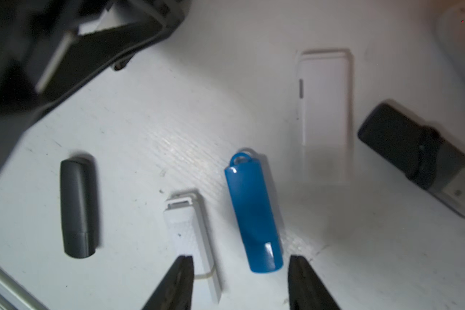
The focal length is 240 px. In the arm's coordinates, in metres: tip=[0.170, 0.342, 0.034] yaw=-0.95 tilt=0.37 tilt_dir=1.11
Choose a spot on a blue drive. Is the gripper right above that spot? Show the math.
Blue drive: pixel (247, 188)
Going straight down, the gripper lands at: (242, 239)
Gap right in the picture ≈ 0.002 m
Gap up in the picture ≈ 0.023 m
Picture right, in the arm's axes = (cos(yaw), sin(yaw)) = (cos(-0.95), sin(-0.95)) = (0.582, -0.813)
Picture up, in the arm's axes = (-sin(yaw), cos(yaw)) = (0.813, 0.582)
Move = gap right × picture right + gap up × picture up = 0.002 × (0.582, -0.813) + 0.023 × (0.813, 0.582) = (0.020, 0.012) m
New position = tip + move = (0.170, 0.342) + (0.020, 0.012) = (0.190, 0.354) m
Length of the move = √(0.020² + 0.012²) = 0.023 m
Lined up (within 0.02 m)? 0.023 ≥ 0.02, so no
